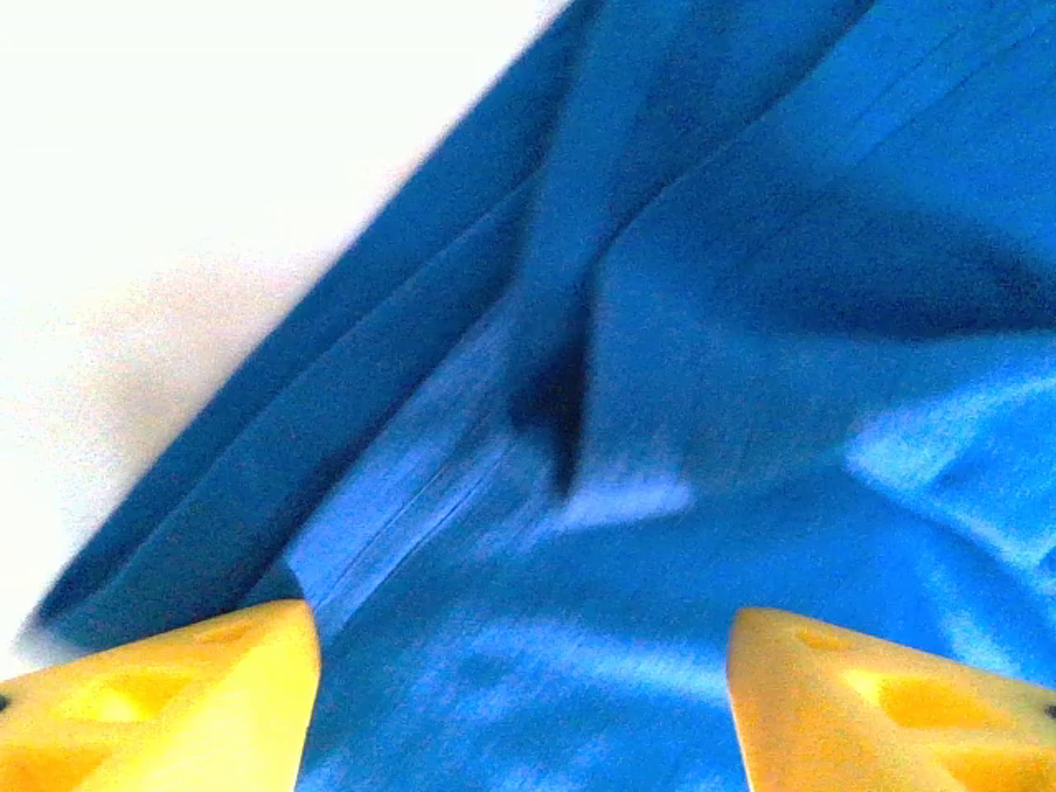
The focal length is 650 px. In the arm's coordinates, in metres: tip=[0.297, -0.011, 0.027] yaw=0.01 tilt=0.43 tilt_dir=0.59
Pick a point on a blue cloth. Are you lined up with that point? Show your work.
Blue cloth: at (687, 347)
Spot straight below the gripper: (498, 602)
Error right in the picture ≈ 0.029 m
Error up in the picture ≈ 0.040 m
Picture right, in the arm's axes = (cos(yaw), sin(yaw)) = (cos(0.01), sin(0.01)) = (1.000, 0.010)
Picture up, in the arm's axes = (-sin(yaw), cos(yaw)) = (-0.010, 1.000)
Move = error right · picture right + error up · picture up = 0.029 · (1.000, 0.010) + 0.040 · (-0.010, 1.000) = (0.029, 0.040) m
New position = tip + move = (0.297, -0.011) + (0.029, 0.040) = (0.326, 0.029) m
Distance to move = √(0.029² + 0.040²) = 0.049 m
Lined up (within 0.02 m)? 0.049 ≥ 0.02, so no
